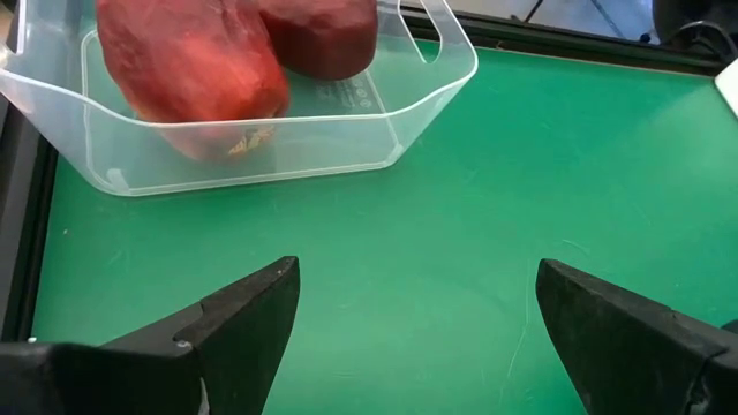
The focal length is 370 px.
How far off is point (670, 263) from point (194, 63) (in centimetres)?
35.3

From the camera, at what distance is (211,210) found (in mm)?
193

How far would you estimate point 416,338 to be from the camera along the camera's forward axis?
0.196 meters

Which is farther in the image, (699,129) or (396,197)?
(699,129)

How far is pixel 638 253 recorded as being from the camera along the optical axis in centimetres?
28.5

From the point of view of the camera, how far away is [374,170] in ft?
0.786

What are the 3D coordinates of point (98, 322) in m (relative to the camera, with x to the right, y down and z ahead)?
(-0.114, 0.046, 0.154)

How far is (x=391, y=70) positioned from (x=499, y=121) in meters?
0.103

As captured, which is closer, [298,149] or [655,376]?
[655,376]

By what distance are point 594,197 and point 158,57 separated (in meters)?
0.308

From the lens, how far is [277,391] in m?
0.163

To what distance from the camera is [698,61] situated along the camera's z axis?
1.579 feet

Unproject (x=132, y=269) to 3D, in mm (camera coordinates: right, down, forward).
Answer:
(-109, 26, 168)

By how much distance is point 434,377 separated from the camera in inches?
7.43

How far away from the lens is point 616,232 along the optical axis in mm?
288

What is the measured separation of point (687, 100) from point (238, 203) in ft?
1.726

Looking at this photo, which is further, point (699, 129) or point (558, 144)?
point (699, 129)

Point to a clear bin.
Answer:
(265, 131)
